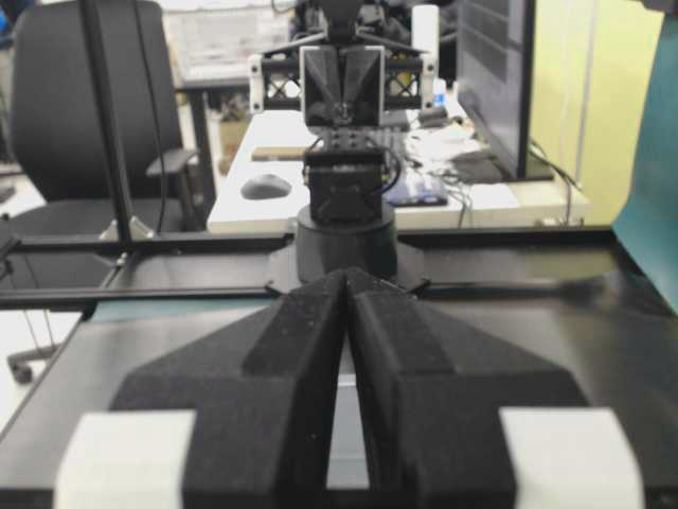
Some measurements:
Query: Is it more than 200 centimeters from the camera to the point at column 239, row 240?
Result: No.
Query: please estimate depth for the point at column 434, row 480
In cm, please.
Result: It's about 8 centimeters away.
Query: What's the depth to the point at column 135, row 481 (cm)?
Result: 8 centimeters, roughly.
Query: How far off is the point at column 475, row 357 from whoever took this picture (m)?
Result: That's 0.09 meters.
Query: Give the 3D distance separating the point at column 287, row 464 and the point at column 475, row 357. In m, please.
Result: Straight line: 0.03 meters.
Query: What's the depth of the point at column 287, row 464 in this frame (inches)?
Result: Estimated at 3 inches.
